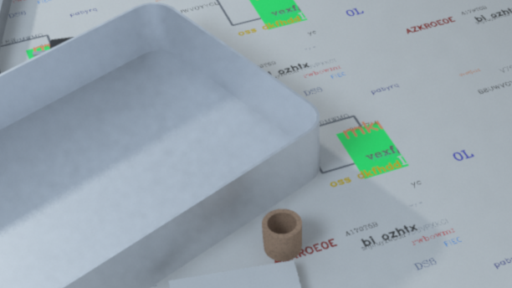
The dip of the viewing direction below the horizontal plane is 43°.
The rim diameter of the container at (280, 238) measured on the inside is 2 cm.
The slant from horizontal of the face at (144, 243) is 89°.
